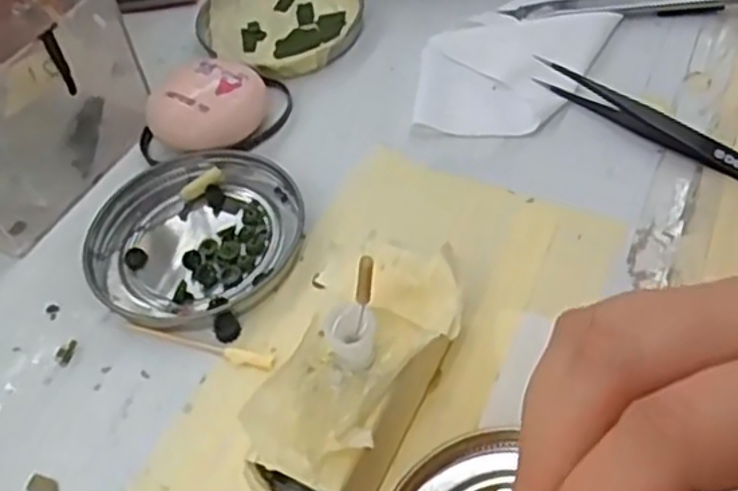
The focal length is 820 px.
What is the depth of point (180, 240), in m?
0.31
